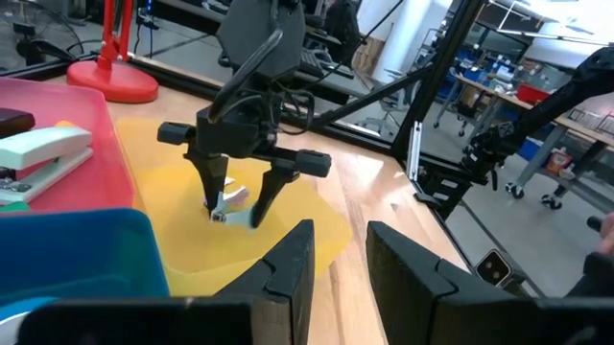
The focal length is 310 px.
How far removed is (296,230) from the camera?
0.10m

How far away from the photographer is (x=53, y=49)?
574mm

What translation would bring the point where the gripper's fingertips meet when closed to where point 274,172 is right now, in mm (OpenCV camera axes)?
(-45, -23, 201)

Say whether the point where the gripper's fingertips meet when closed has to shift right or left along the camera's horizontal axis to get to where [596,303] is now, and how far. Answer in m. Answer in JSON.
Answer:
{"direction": "right", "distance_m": 0.023}

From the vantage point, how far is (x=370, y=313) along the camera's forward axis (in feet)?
1.06

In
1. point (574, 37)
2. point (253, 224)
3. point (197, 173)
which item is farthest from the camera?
point (574, 37)

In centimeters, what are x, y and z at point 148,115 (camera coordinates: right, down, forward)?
(-28.5, -10.7, 54.6)

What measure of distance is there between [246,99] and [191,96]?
19.27 inches

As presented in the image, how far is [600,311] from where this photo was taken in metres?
0.04

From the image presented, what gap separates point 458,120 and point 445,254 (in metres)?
6.00

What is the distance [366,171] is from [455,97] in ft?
19.39

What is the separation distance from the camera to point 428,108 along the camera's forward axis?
74.8 cm

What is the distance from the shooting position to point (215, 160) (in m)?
0.33

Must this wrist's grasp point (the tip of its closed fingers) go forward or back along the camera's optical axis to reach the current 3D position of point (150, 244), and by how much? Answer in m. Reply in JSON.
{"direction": "forward", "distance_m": 0.120}

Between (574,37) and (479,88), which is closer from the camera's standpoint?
(574,37)

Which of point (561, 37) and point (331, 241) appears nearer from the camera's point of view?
point (331, 241)

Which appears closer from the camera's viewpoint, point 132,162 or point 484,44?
point 132,162

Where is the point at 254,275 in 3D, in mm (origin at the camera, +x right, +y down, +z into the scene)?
(-12, 22, 67)

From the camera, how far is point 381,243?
8.8 centimetres

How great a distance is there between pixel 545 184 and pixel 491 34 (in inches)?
101.22

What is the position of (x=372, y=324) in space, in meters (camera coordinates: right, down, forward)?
(0.064, 0.150, 0.312)

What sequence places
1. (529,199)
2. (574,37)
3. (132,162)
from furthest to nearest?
(574,37) > (529,199) > (132,162)

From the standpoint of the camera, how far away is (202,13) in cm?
94.5

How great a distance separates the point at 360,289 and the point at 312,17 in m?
0.29

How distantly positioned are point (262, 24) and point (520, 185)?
4.54m

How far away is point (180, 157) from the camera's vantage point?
0.44m

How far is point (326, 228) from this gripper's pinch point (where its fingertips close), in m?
0.24
